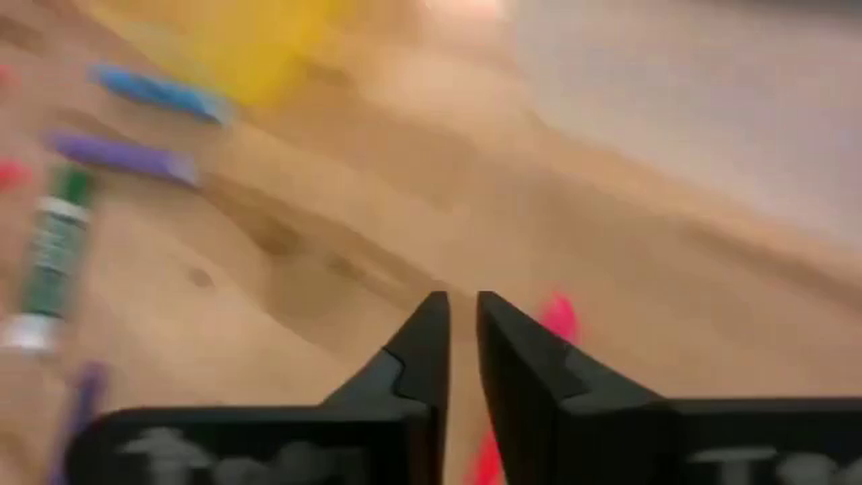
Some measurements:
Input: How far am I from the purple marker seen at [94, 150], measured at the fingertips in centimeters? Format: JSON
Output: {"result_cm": 29.2}
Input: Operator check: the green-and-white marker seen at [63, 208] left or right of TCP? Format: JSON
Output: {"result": "left"}
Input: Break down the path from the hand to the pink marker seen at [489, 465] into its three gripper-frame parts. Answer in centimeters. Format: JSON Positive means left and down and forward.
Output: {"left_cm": -1.3, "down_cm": 8.5, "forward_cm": 3.1}
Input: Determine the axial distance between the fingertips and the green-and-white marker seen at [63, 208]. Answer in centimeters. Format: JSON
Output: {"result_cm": 16.1}
